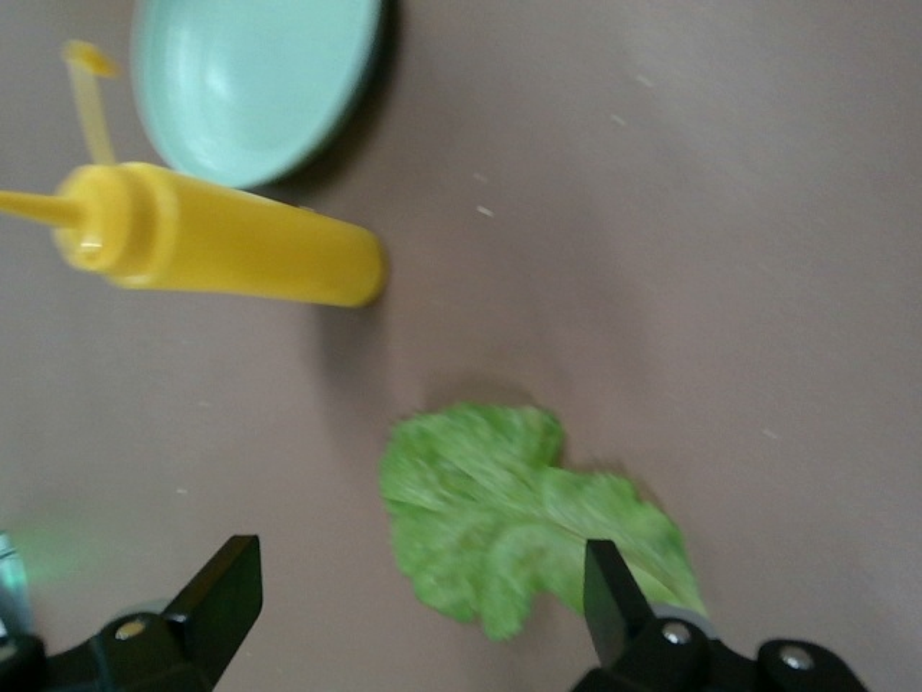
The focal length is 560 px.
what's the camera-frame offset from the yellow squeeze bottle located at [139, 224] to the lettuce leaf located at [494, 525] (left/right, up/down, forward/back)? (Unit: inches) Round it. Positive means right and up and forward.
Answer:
(5, -5, 3)
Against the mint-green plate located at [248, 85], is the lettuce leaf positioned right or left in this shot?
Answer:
right
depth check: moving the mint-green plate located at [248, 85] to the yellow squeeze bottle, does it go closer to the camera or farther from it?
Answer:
closer
